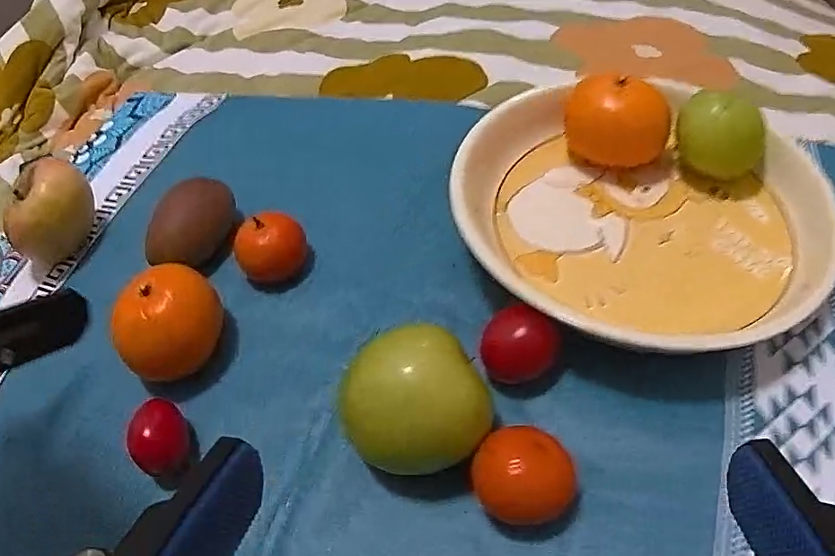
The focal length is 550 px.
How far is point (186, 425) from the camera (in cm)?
20.6
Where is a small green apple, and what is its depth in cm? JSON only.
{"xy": [719, 135], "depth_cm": 26.7}
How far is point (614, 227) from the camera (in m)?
0.276
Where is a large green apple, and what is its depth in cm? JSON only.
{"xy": [416, 397], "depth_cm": 17.6}
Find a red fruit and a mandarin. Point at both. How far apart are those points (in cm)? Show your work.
Red fruit: pixel (520, 344), depth ≈ 21.4 cm
Mandarin: pixel (522, 473), depth ≈ 17.4 cm
Offset across the image ≈ 3.9 cm
Depth offset = 21.4 - 17.4 = 4.0 cm
Straight-line distance = √(offset across the image² + depth offset²) = √(3.9² + 4.0²) = 5.6 cm
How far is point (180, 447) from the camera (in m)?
0.197
